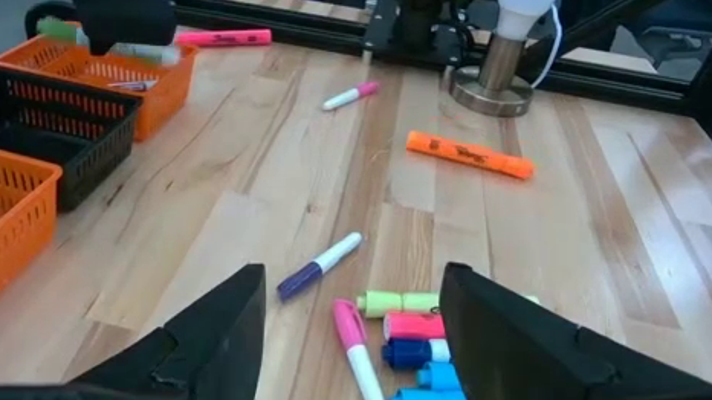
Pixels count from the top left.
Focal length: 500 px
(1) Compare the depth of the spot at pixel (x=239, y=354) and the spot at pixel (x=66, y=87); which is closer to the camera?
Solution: The spot at pixel (x=239, y=354)
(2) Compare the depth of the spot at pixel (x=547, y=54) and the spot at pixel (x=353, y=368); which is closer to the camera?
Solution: The spot at pixel (x=353, y=368)
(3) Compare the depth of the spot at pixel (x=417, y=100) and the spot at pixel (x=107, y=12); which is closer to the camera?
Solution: The spot at pixel (x=107, y=12)
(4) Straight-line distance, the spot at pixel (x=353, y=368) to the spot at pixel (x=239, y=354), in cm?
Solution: Approximately 22.8 cm
